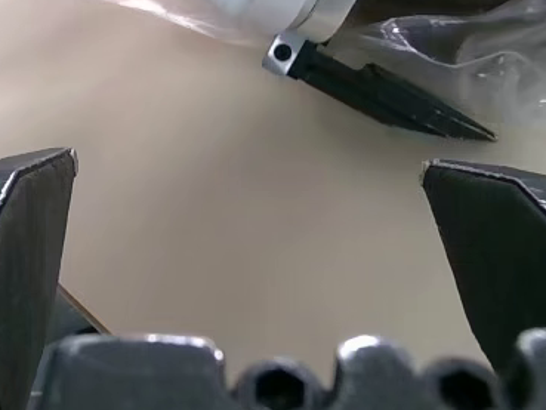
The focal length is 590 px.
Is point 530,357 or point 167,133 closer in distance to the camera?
point 530,357

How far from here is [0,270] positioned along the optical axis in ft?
0.211

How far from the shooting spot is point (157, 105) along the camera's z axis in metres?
0.221

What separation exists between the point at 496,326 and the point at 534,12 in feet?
0.345

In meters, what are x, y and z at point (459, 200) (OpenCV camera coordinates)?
(0.028, -0.001, 0.093)

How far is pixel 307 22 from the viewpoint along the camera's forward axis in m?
0.144

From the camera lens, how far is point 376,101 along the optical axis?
0.159 metres

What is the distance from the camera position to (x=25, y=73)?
0.246 m

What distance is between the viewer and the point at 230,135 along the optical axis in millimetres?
206

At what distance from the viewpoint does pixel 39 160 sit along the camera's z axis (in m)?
0.082

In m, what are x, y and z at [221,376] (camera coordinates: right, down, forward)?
(-0.005, 0.016, 0.055)

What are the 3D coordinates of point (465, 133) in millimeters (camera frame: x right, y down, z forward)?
(52, -20, 166)

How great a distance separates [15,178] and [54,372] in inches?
1.24

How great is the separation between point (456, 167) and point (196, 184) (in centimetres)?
12.0

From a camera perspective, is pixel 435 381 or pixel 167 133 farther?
pixel 167 133

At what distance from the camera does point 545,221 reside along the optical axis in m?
0.074

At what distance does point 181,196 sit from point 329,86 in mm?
69

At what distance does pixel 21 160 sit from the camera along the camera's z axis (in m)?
0.082

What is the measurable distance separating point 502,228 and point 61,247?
66mm

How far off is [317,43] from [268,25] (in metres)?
0.019
